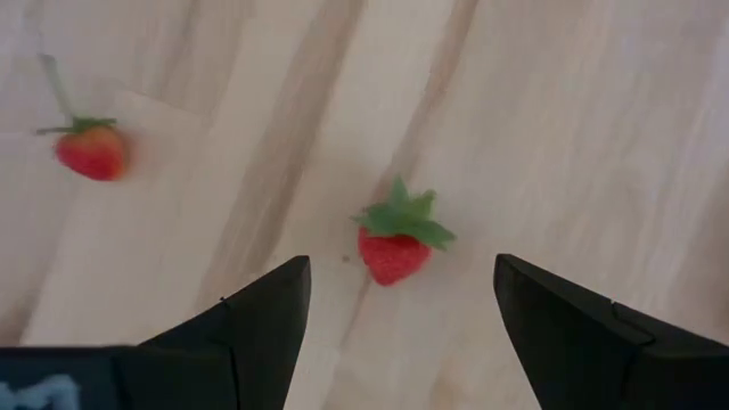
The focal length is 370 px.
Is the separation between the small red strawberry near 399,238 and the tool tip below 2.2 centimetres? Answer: No.
